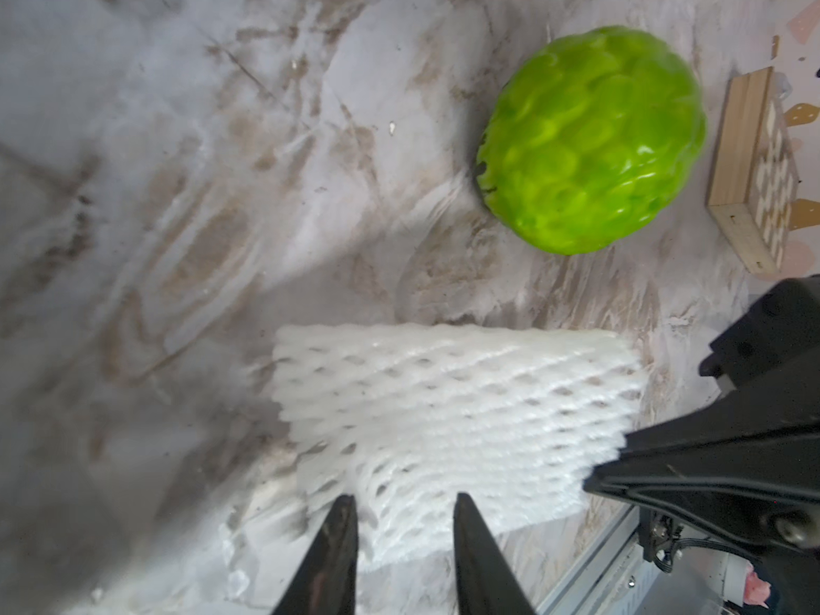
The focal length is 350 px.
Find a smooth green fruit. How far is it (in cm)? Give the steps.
Location: (594, 134)
Endpoints: (520, 68), (660, 209)
Span in the image = sqrt((660 - 520)^2 + (209 - 68)^2) = 199 px
Actual span: about 6.7 cm
Depth = focal length * actual span / span in the image = 350 * 6.7 / 199 = 11.8 cm
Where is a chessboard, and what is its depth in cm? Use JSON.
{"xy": [755, 176], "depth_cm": 32.2}
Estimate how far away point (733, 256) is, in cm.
41.9
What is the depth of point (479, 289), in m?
0.163
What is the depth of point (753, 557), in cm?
12.0
